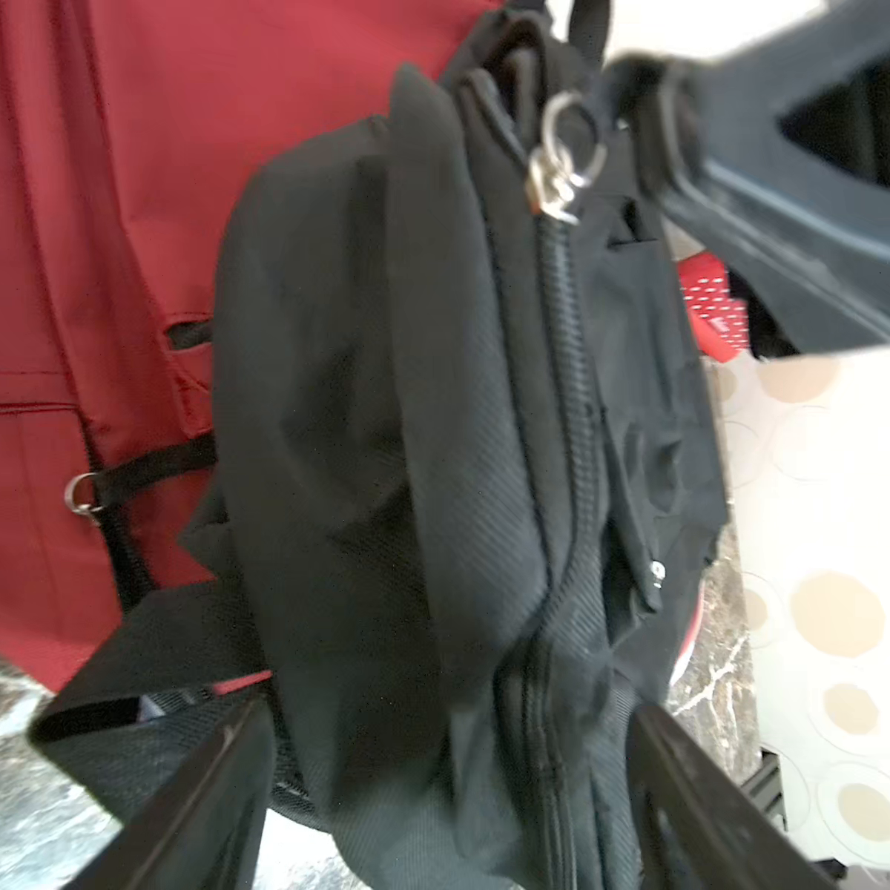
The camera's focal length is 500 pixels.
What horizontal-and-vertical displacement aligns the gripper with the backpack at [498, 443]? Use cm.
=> Right by 0.9cm; up by 4.7cm.
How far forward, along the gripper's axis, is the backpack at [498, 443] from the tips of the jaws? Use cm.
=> 1.9cm.
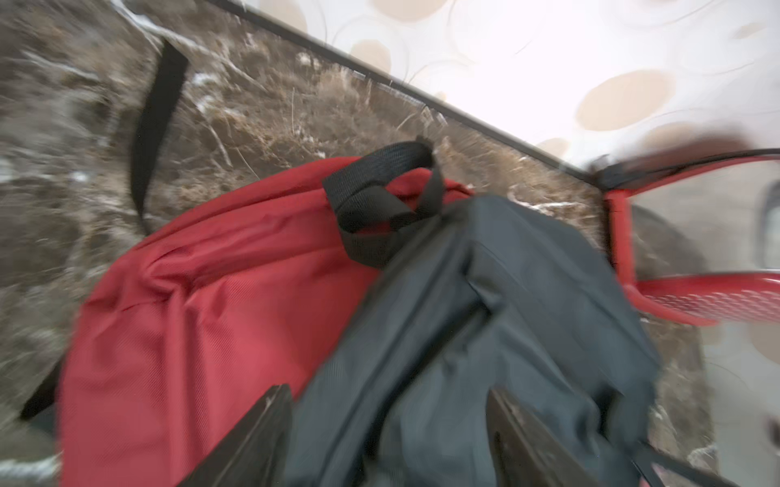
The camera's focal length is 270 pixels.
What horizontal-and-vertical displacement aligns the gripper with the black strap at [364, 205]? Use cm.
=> Left by 1.7cm; up by 1.9cm.
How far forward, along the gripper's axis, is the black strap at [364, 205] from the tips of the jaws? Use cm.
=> 13.3cm.
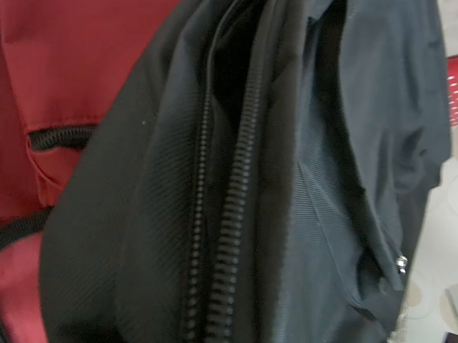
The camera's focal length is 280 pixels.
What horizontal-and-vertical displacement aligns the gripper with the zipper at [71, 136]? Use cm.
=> Left by 5.5cm; up by 3.7cm.
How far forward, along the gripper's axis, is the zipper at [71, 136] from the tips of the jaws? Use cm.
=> 5.9cm.
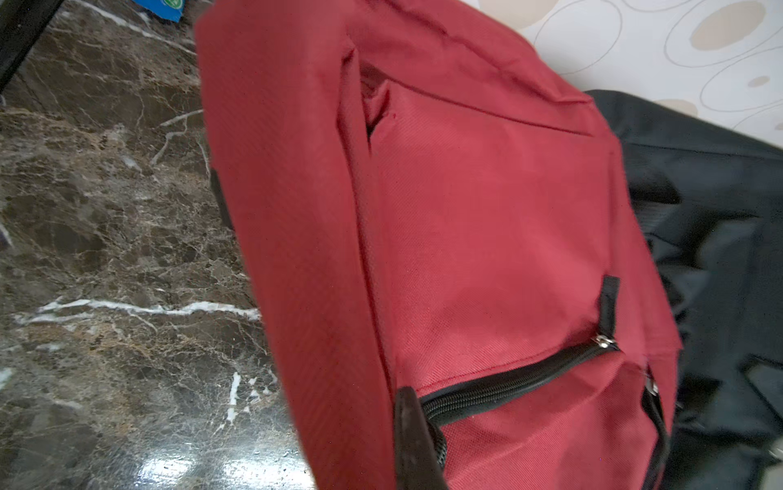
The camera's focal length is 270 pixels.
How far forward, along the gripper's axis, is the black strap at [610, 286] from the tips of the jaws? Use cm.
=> 11.0cm.
